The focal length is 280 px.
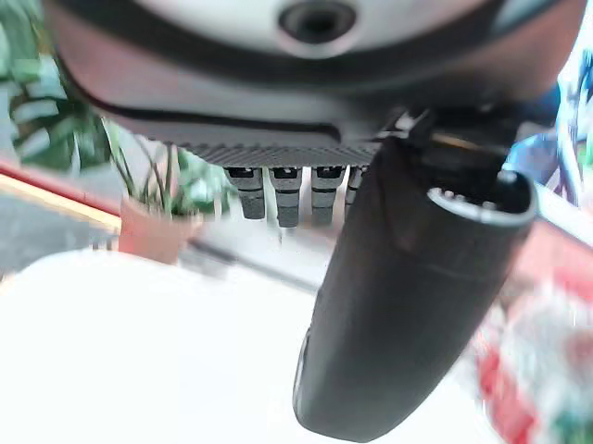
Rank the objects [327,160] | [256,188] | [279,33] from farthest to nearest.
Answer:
1. [256,188]
2. [327,160]
3. [279,33]

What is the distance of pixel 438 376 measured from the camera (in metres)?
0.08

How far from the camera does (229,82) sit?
5.0 centimetres

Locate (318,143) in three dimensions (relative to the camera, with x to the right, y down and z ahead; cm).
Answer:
(0.2, -2.2, 6.8)

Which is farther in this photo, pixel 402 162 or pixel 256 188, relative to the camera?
pixel 256 188

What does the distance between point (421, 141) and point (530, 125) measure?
2.1cm

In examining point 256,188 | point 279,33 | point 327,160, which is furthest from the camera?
point 256,188

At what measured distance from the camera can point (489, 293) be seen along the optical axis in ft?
0.20

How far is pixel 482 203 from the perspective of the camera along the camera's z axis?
58 millimetres

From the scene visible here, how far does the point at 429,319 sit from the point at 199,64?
0.07 m

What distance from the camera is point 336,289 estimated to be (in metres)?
0.08

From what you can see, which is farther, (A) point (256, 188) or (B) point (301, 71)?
(A) point (256, 188)

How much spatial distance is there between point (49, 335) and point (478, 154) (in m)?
0.25

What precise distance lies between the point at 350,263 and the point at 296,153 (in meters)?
0.03

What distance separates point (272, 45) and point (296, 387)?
4.36 inches

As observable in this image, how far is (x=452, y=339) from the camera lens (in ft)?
0.22

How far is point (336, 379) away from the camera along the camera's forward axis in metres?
0.09

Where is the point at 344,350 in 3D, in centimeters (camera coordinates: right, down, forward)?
(0.9, 3.3, 8.1)

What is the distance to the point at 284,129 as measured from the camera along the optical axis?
0.200 ft

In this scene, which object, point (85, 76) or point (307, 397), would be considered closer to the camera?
point (85, 76)

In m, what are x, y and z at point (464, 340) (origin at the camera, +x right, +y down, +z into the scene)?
(0.038, 0.027, 0.071)

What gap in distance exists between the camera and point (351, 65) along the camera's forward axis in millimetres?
50

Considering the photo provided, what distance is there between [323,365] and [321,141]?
0.221 ft
